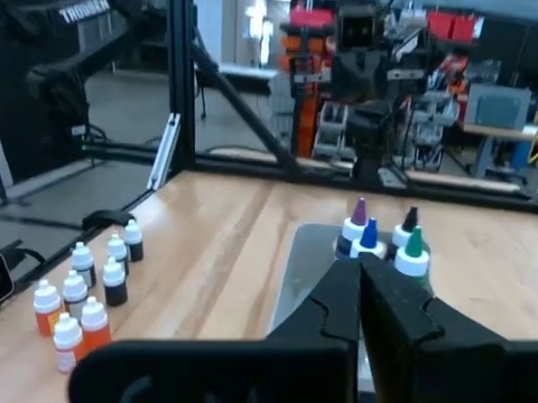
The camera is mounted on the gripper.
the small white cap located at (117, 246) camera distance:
37 centimetres
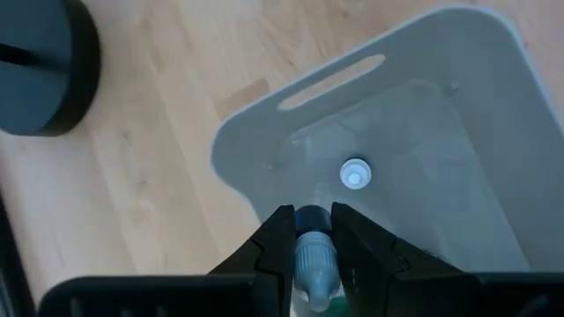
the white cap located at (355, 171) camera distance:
16 centimetres
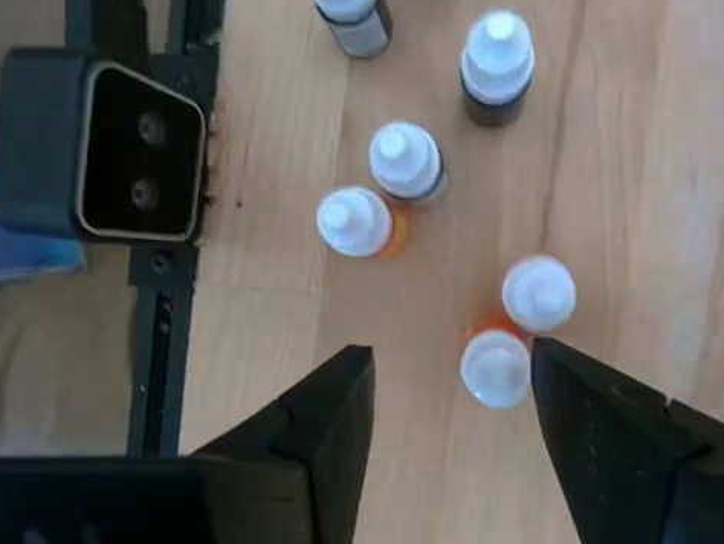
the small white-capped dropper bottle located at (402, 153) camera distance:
11 centimetres
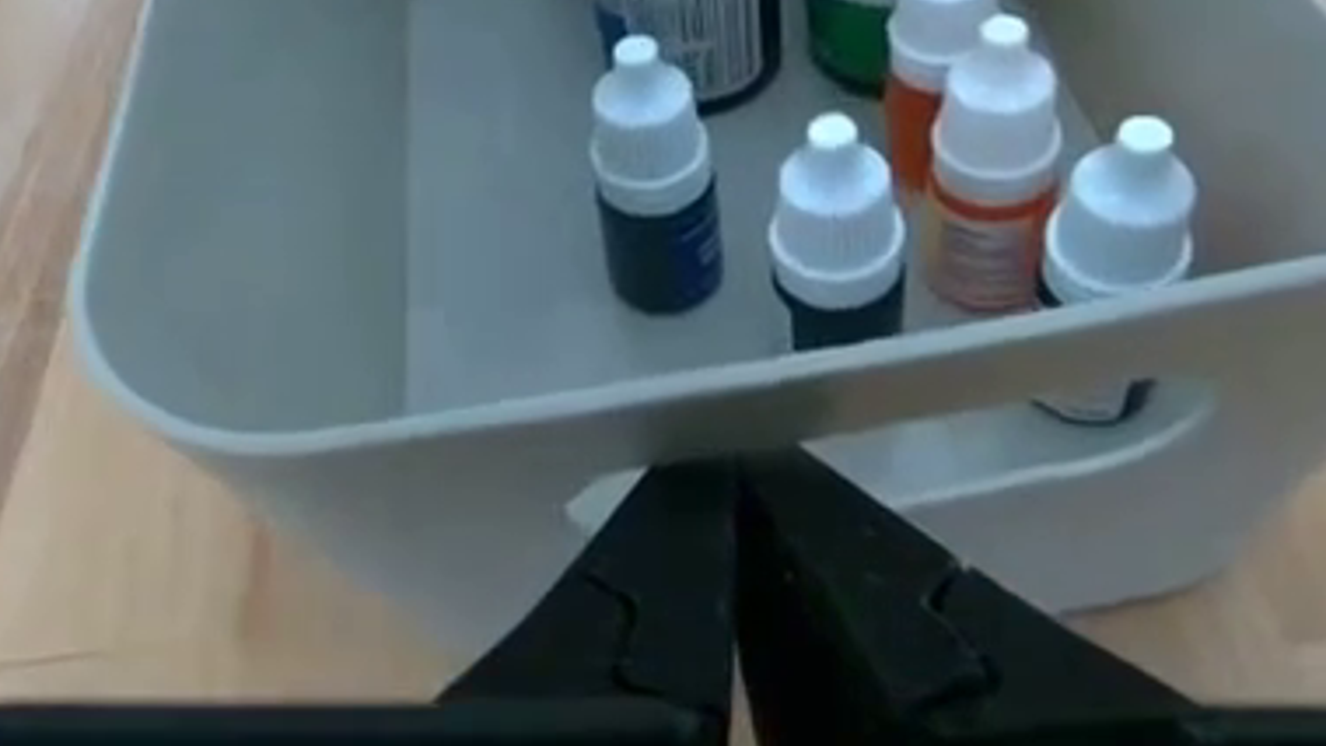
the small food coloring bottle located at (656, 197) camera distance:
17 centimetres
